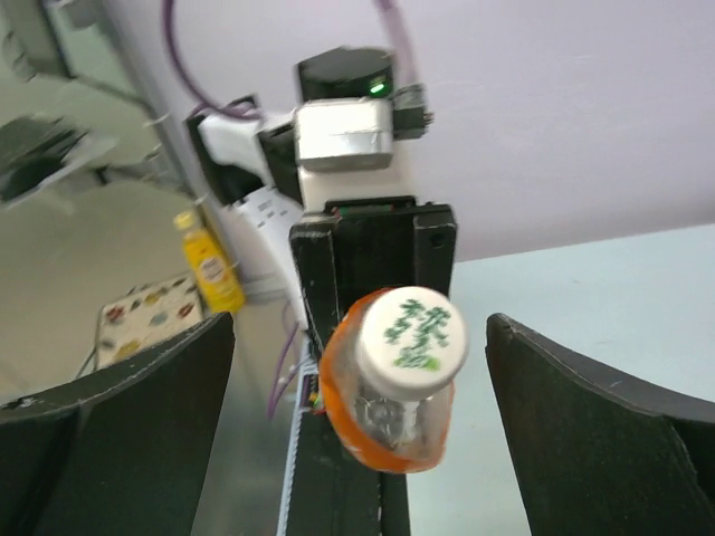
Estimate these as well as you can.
Input: Suppose a coordinate system puts the white cap at (413,345) at a higher x than the yellow bottle at (219,287). Toward which image side, left or right, does x increase?
Output: right
Input: Seen from the camera, does reaching the white cap at (413,345) from its right put the hand between the yellow bottle at (219,287) and the white cap at (413,345)?
Output: no
Input: If you wanted to hide one of these under the other, which would go underneath, the white cap at (413,345) or the yellow bottle at (219,287)?
Output: the white cap
Input: Would the white cap at (413,345) overhang the gripper less than the yellow bottle at (219,287) does?
Output: yes
